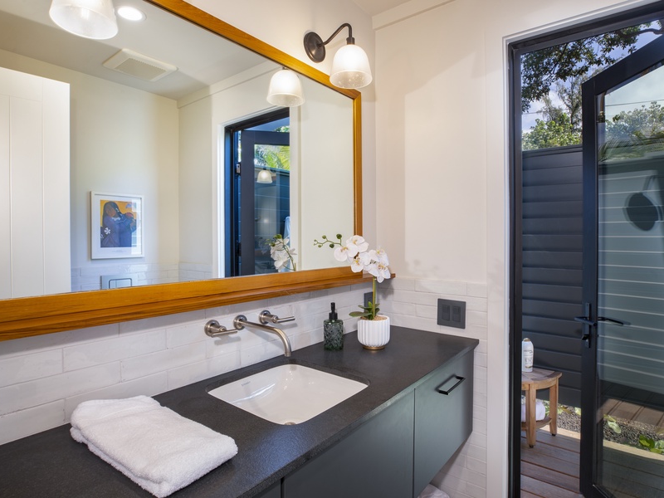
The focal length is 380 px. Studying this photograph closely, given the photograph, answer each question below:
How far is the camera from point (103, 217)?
38.4 inches

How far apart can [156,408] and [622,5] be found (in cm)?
204

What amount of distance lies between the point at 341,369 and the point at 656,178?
1.43 meters

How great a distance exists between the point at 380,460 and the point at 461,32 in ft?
5.90

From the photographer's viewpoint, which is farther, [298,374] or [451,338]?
[451,338]

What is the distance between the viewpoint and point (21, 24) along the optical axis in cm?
82

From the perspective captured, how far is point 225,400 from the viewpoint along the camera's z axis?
117 centimetres

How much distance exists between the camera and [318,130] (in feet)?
5.55

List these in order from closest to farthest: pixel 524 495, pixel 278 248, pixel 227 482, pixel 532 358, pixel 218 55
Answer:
pixel 227 482 < pixel 218 55 < pixel 278 248 < pixel 524 495 < pixel 532 358

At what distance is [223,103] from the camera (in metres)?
1.28

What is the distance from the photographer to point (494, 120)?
1.67 m

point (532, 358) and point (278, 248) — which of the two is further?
point (532, 358)

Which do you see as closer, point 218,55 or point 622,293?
point 218,55

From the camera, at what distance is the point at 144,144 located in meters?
1.06

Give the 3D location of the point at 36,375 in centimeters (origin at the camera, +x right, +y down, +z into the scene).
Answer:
(-69, 29, 86)

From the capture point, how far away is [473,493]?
174 cm

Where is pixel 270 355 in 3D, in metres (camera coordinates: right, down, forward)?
(-0.23, 0.40, 1.41)

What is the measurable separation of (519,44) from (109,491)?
208 cm

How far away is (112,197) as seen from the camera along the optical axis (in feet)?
3.25

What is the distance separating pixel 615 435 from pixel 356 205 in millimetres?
1550

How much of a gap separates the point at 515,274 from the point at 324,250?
86 centimetres

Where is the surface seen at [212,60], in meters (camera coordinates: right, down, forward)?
(-0.40, -0.62, 1.22)

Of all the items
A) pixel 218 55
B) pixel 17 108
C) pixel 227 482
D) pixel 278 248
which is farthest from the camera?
pixel 278 248
